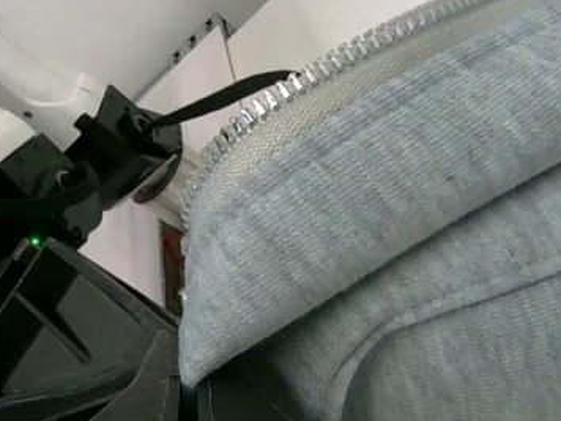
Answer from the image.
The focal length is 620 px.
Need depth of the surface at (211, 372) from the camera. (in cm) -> approximately 11.0 cm
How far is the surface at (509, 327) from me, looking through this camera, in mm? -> approximately 121 mm
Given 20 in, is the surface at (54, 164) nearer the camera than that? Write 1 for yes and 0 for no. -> 1
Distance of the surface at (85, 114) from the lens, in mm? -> approximately 433 mm
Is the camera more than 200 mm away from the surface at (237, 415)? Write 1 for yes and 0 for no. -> 0
